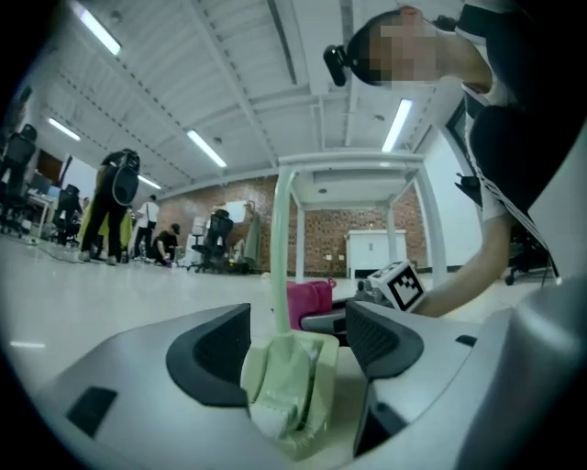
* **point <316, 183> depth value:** 2 ft.
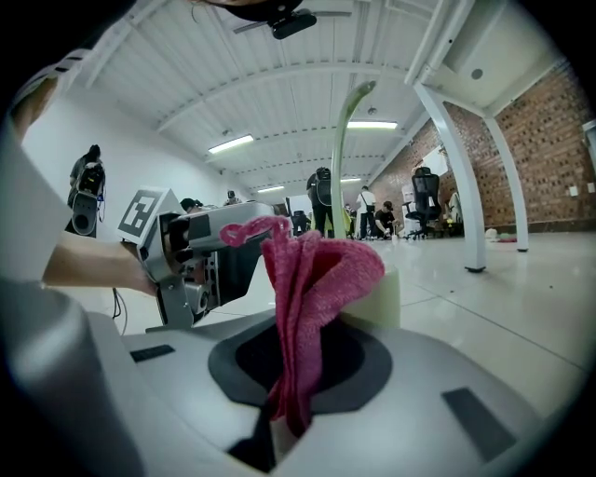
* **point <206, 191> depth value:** 12 ft.
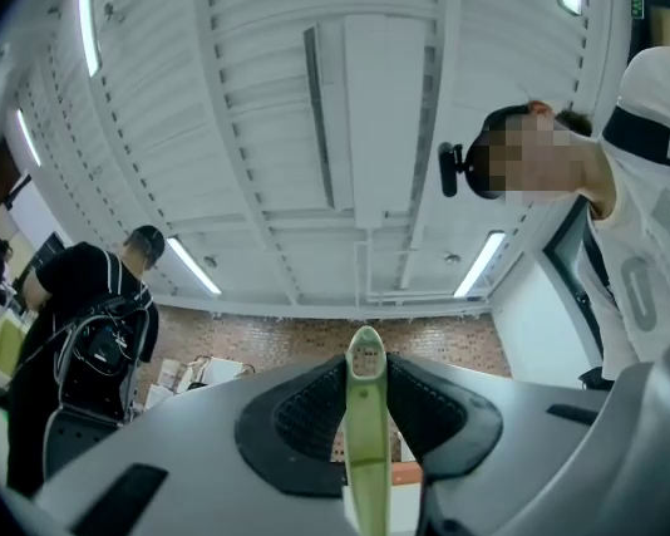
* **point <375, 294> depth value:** 9 ft.
